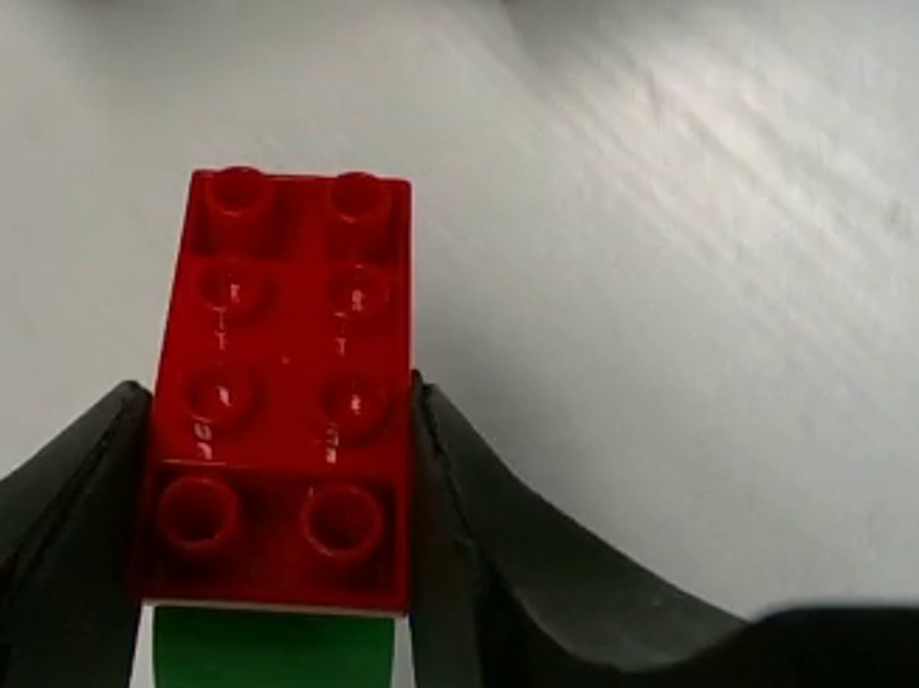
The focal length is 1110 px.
Question: Does the red plastic brick at [274, 500] measure less than 0.02m from side to side?
A: Yes B: No
Answer: B

Question: Give me the range from the camera to the red plastic brick at [274, 500].
A: 0.129m B: 0.071m
Answer: A

